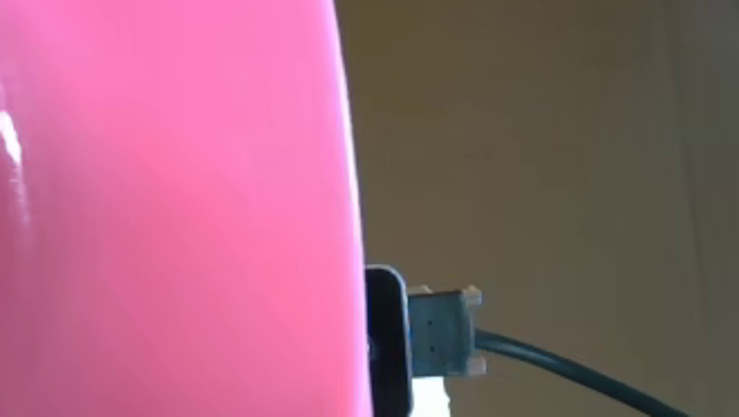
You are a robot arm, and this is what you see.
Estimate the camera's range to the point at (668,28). Roughly 78.3 centimetres from the viewpoint.
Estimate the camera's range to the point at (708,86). Roughly 78.2 centimetres from the viewpoint.
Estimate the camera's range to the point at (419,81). Roughly 82.7 centimetres from the viewpoint.
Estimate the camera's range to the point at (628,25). Roughly 78.9 centimetres from the viewpoint.
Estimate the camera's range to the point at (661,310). Roughly 80.2 centimetres from the viewpoint.
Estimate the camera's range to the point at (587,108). Roughly 80.1 centimetres from the viewpoint.
